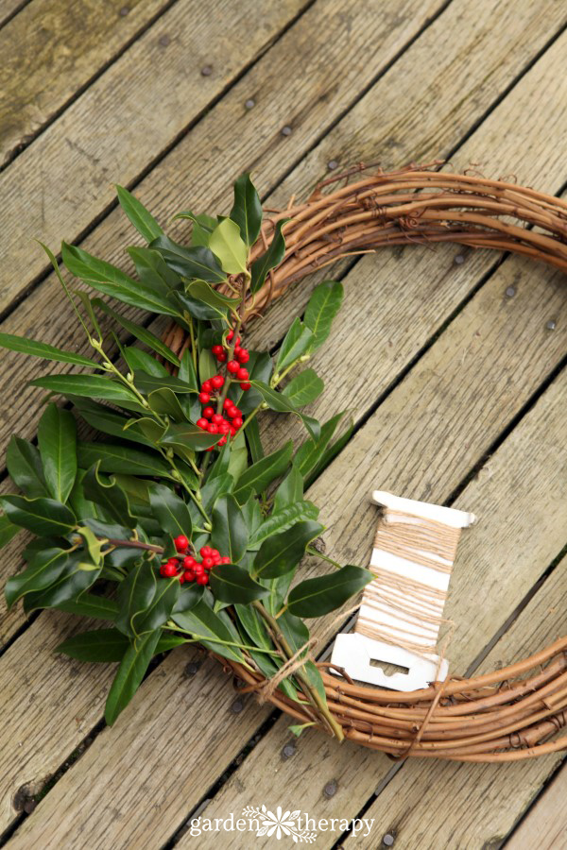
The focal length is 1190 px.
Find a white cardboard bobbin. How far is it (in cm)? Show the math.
Location: (386, 619)
Edges: (381, 687), (424, 501)
Size in pixels = sqrt((424 - 381)^2 + (687 - 501)^2) = 191 px
Real size ≈ 15.2 cm
Distance from the camera = focal length * real size / size in pixels = 1190 * 15.2 / 191 = 94.7 cm
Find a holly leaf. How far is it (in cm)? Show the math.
Location: (116, 281)
Edges: (61, 253), (178, 314)
Size in pixels = sqrt((178 - 61)^2 + (314 - 253)^2) = 132 px
Real size ≈ 9.9 cm
Distance from the camera = focal length * real size / size in pixels = 1190 * 9.9 / 132 = 89.2 cm
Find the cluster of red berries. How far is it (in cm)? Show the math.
Location: (214, 388)
Edges: (211, 450), (233, 331)
Size in pixels = sqrt((233 - 211)^2 + (450 - 331)^2) = 121 px
Real size ≈ 9.2 cm
Distance from the camera = focal length * real size / size in pixels = 1190 * 9.2 / 121 = 90.5 cm
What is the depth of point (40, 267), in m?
1.006
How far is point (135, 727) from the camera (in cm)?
94.6
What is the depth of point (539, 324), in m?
1.011
